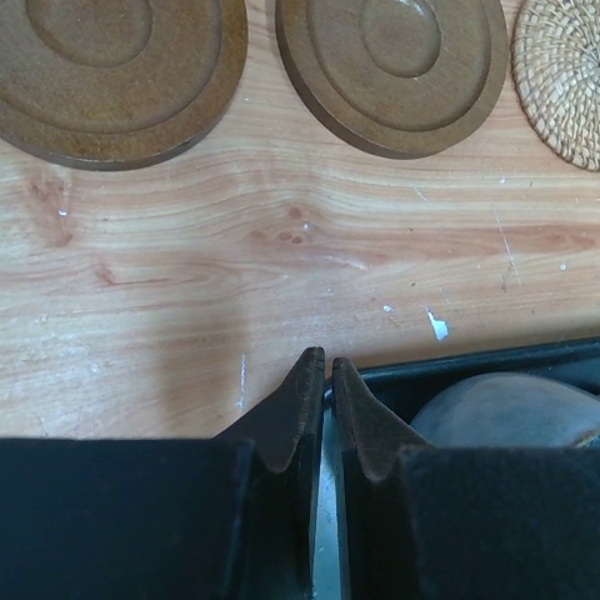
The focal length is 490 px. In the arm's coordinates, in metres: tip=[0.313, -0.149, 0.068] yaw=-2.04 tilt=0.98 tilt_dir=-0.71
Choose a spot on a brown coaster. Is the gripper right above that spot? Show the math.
Brown coaster: pixel (403, 75)
Spot straight below the gripper: (282, 356)
Gap right in the image ≈ 0.048 m
Gap up in the image ≈ 0.124 m
Image right, in the arm's axes = (cos(yaw), sin(yaw)) = (cos(-2.04), sin(-2.04)) = (-0.452, -0.892)
Image up, in the arm's axes = (-sin(yaw), cos(yaw)) = (0.892, -0.452)
Move = gap right × image right + gap up × image up = 0.048 × (-0.452, -0.892) + 0.124 × (0.892, -0.452) = (0.089, -0.099) m
Target = tip + move = (0.313, -0.149) + (0.089, -0.099) = (0.402, -0.248) m
Distance to move = √(0.089² + (-0.099)²) = 0.133 m
Lined up (within 0.02 m)? 0.133 ≥ 0.02, so no
